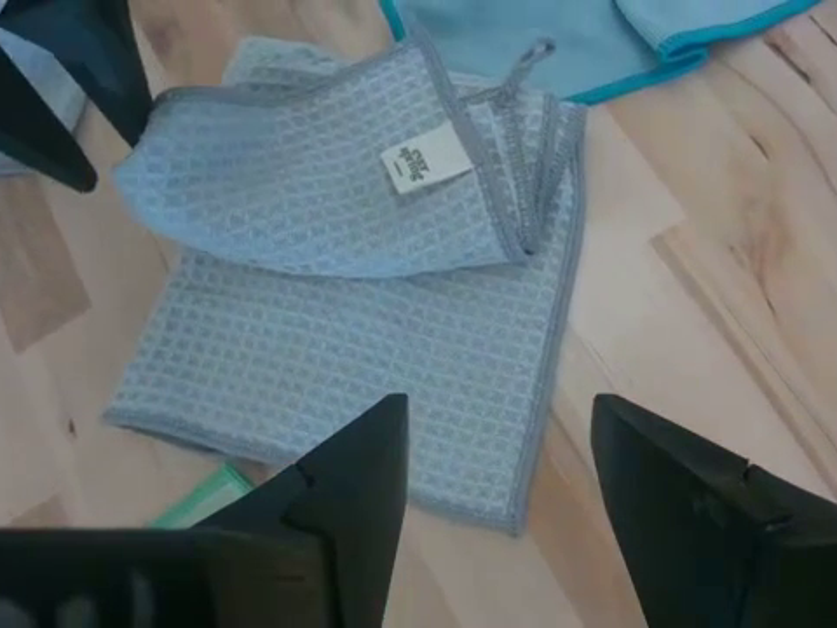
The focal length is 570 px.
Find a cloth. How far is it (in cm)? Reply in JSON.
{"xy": [358, 290], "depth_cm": 25.7}
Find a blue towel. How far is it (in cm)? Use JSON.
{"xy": [632, 42], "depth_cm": 26.4}
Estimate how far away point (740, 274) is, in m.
0.240
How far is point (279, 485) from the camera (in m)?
0.068
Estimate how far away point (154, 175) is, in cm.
20.6
